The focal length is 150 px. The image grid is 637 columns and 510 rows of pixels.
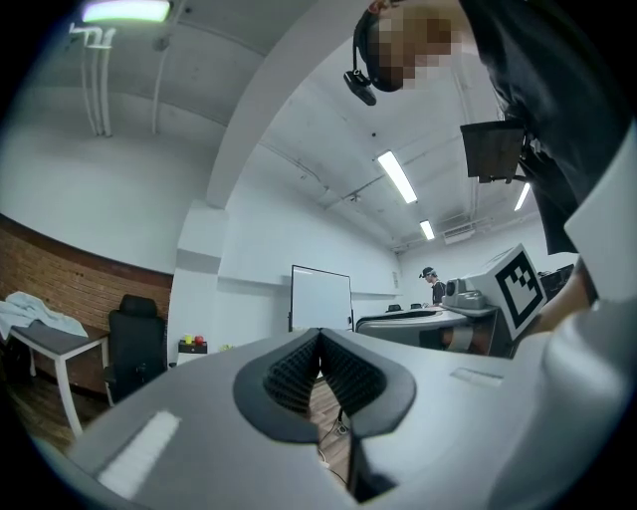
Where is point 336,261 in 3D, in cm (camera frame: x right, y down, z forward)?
(34.4, 12.7, 265.5)

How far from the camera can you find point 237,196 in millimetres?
1739

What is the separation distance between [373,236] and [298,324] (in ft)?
10.556

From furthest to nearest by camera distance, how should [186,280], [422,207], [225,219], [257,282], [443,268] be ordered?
[443,268], [422,207], [257,282], [225,219], [186,280]

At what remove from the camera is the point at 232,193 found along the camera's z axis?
1699 mm

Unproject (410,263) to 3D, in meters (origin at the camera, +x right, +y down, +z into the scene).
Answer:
(3.065, 0.302, 4.493)

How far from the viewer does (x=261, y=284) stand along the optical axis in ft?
5.680

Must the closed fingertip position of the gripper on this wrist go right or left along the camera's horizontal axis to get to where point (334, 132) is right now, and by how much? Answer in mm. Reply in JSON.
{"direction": "right", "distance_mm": 219}

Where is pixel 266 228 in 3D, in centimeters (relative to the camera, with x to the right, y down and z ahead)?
(-67.7, -34.0, 190.7)

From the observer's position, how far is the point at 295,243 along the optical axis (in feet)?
7.089

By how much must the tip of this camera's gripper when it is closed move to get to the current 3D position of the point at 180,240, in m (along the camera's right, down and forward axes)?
(-1.196, -0.173, 0.926)

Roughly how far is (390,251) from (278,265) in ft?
13.099

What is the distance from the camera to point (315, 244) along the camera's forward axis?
2422 millimetres

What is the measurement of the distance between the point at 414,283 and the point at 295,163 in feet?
15.298

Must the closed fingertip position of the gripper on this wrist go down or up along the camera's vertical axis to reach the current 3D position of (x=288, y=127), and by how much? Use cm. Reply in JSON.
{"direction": "up", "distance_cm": 167.5}

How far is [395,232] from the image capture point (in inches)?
147.07

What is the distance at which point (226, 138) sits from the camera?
2.455 ft

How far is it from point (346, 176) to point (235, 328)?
8.612ft

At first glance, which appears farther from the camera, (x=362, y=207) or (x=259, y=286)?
(x=362, y=207)

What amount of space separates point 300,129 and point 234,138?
1.236 metres

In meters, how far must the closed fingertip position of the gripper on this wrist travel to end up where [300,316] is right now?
1.675

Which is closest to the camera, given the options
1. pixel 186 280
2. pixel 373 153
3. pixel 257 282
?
pixel 186 280

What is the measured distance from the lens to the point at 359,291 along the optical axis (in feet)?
9.282

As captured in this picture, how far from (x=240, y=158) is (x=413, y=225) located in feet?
12.960

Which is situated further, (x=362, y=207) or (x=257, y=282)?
(x=362, y=207)

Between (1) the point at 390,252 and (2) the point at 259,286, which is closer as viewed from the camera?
(2) the point at 259,286

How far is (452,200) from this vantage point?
2566 millimetres
